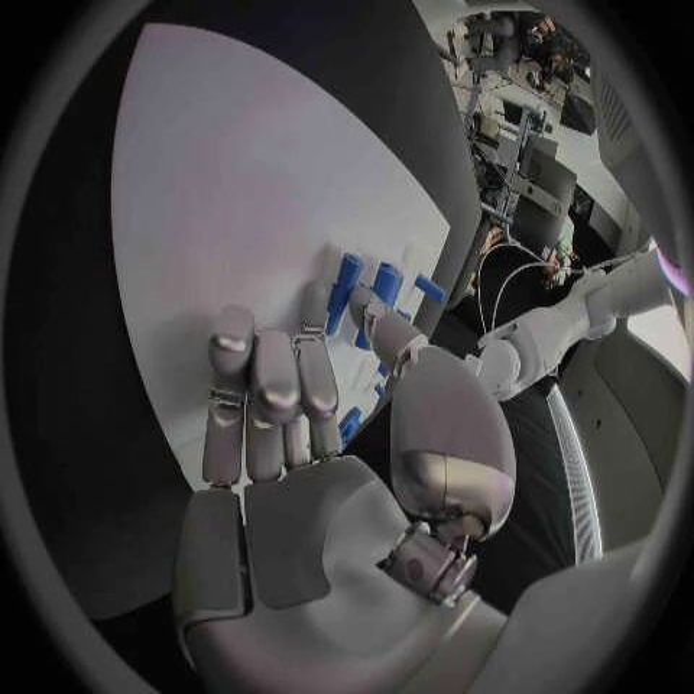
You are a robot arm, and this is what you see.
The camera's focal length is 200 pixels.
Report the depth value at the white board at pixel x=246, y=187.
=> Around 6.7cm.
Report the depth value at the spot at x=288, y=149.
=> Around 7.0cm.
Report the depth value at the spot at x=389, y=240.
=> Around 16.2cm.
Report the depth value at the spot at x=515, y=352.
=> Around 26.1cm.
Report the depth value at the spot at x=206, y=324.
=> Around 8.3cm.
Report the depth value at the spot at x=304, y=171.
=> Around 8.2cm.
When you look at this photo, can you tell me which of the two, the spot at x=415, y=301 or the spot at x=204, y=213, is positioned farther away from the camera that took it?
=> The spot at x=415, y=301.
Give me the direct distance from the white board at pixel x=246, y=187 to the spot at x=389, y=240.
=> Around 12.8cm.
